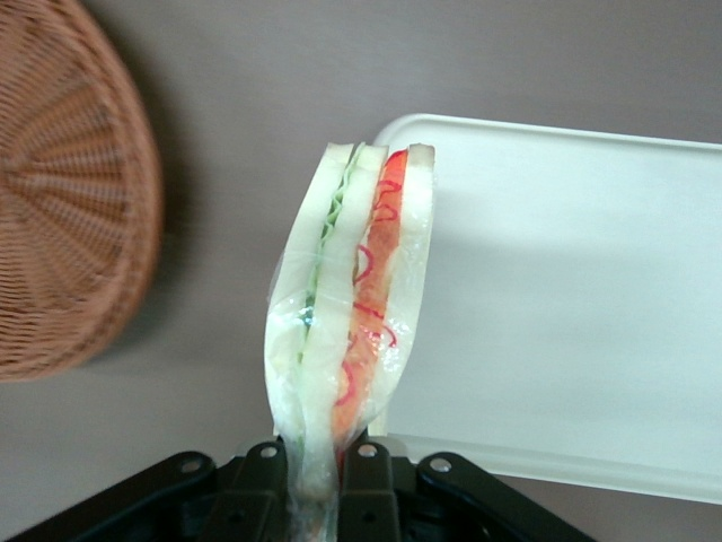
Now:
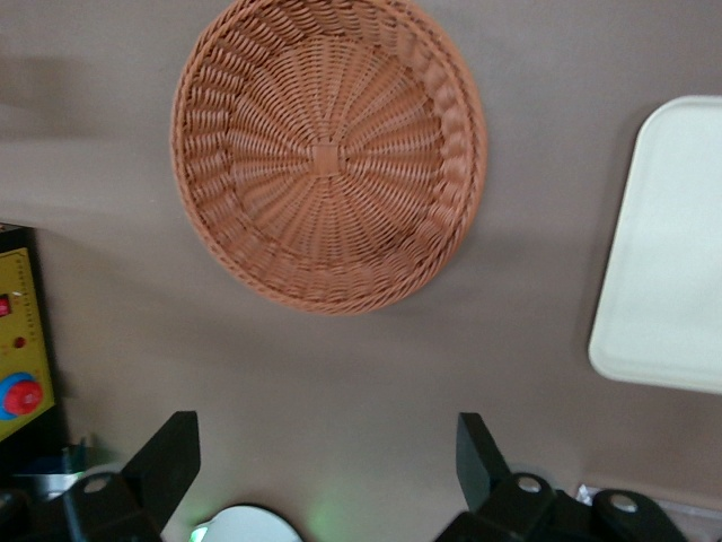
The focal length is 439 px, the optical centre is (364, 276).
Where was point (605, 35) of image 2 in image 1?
[320, 30]
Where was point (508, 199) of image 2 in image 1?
[231, 231]
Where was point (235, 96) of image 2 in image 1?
out of view
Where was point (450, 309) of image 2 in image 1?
[182, 367]
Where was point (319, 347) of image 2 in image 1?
[29, 413]
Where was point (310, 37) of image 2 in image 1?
out of view
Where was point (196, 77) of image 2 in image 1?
out of view
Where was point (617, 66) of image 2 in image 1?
[339, 69]
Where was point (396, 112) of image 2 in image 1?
[67, 113]
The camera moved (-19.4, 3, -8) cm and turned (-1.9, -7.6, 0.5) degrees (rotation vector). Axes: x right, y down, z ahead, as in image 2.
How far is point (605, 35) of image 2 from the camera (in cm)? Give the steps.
Same point in image 1: (320, 30)
Lens distortion: small
Corrected for the turn = (320, 30) rotated by (1.9, 7.6, -0.5) degrees = (376, 12)
Disparity in x = 376 - 605 = -229 px
Pixels from centre = 376 - 364 = 12 px
Depth = (focal length × move right - pixels from centre × move ahead) / disparity = (439 × (-19.4) - 12 × (-8)) / (-229) = (-8516.6 - (-96)) / (-229) = -8420.6 / (-229) = 36.8 cm
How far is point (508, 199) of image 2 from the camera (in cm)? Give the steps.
Same point in image 1: (231, 231)
Lens distortion: small
Corrected for the turn = (231, 231) rotated by (1.9, 7.6, -0.5) degrees = (292, 219)
Disparity in x = 292 - 508 = -216 px
Pixels from centre = 292 - 364 = -72 px
Depth = (focal length × move right - pixels from centre × move ahead) / disparity = (439 × (-19.4) - (-72) × (-8)) / (-216) = (-8516.6 - 576) / (-216) = -9092.6 / (-216) = 42.1 cm
